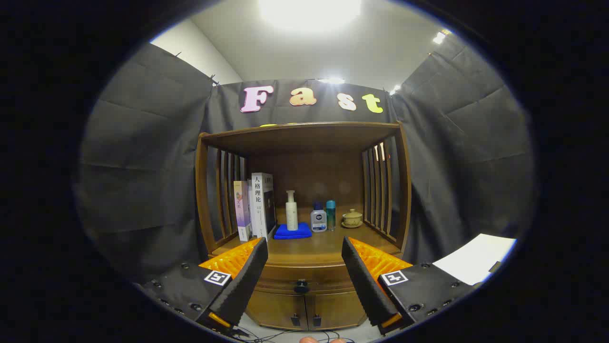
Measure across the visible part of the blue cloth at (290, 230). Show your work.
Actual span ≈ 12.0 cm
Edge pixels: (275, 232), (309, 229)
Apparent span = sqrt((309 - 275)^2 + (232 - 229)^2) = 34 px
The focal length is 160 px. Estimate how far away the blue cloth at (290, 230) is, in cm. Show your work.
Distance = focal length * actual span / apparent span = 160 * 12.0 / 34 = 56.5 cm
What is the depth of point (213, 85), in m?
1.207
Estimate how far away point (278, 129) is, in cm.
36.0
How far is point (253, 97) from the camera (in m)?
1.267
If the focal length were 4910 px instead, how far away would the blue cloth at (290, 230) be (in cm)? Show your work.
Distance = focal length * actual span / apparent span = 4910 * 12.0 / 34 = 1732.9 cm
